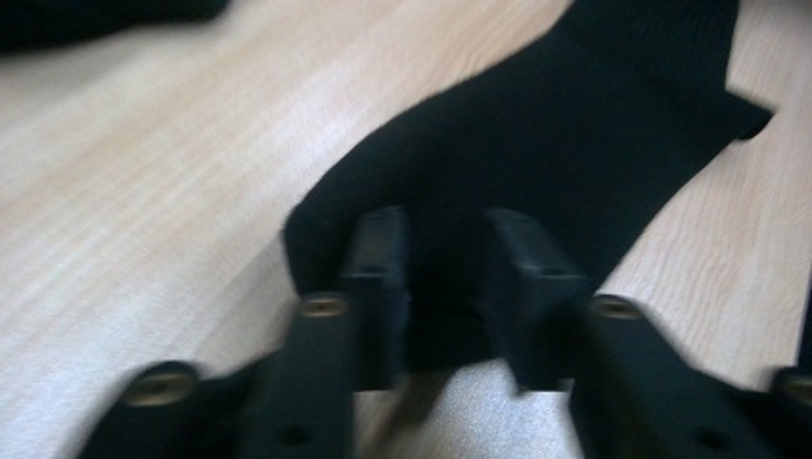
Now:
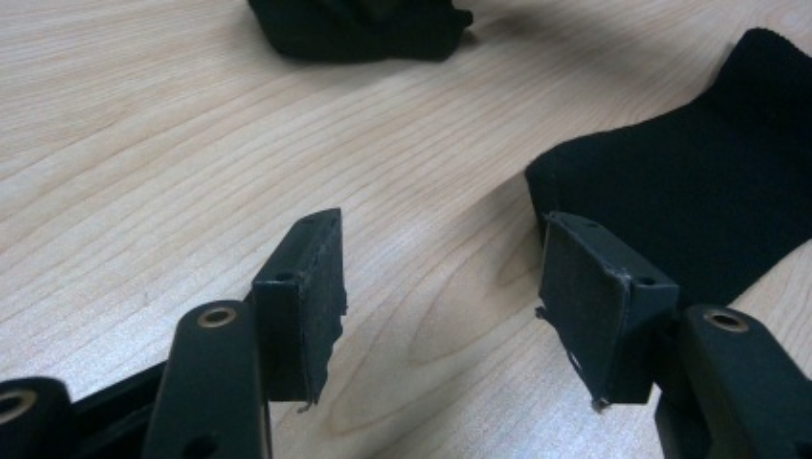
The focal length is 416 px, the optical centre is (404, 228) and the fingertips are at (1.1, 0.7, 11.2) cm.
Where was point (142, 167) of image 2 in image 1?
out of view
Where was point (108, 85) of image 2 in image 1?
out of view
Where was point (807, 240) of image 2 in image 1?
[675, 192]
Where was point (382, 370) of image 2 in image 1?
out of view
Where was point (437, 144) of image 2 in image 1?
[196, 150]
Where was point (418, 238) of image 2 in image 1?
[158, 299]
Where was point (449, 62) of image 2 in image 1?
[220, 19]
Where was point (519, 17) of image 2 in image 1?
out of view
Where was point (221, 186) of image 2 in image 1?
out of view
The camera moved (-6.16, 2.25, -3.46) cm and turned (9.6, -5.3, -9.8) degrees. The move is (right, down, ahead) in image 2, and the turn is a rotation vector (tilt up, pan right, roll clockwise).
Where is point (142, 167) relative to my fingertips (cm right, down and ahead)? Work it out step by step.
In image 1: out of view, so can't triangulate
Depth: about 13.9 cm
Right of the camera = (x - centre x) * depth / focal length = (142 - 404) * 13.9 / 416 = -8.8 cm
Down from the camera = (y - centre y) * depth / focal length = (167 - 228) * 13.9 / 416 = -2.0 cm
Offset = (right, down, depth) - fingertips = (-8.8, -2.0, 13.9) - (1.1, 0.7, 11.2) = (-9.9, -2.7, 2.7) cm
Would closing now pinch that exact spot? no
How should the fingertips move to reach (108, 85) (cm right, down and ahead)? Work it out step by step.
In image 1: out of view, so can't triangulate
Depth: about 15.8 cm
Right of the camera: about -11.4 cm
Down from the camera: about -5.5 cm
Offset = (right, down, depth) - fingertips = (-11.4, -5.5, 15.8) - (1.1, 0.7, 11.2) = (-12.5, -6.2, 4.6) cm
Would closing now pinch that exact spot? no
